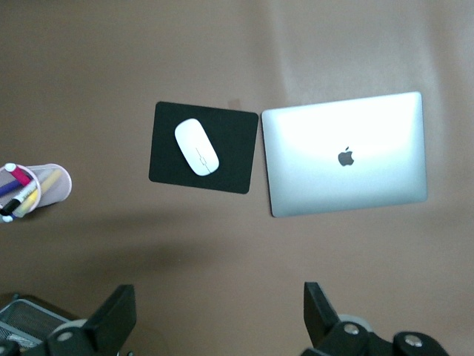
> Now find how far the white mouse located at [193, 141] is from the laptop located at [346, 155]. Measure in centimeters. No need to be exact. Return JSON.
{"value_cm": 30}
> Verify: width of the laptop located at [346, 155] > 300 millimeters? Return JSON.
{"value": false}
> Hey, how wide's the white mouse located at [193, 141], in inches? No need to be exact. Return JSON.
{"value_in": 2}
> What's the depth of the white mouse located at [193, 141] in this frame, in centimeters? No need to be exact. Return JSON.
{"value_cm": 55}
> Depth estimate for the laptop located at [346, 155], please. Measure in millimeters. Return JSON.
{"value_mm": 554}
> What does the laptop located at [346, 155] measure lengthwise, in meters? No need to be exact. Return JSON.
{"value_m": 0.30}
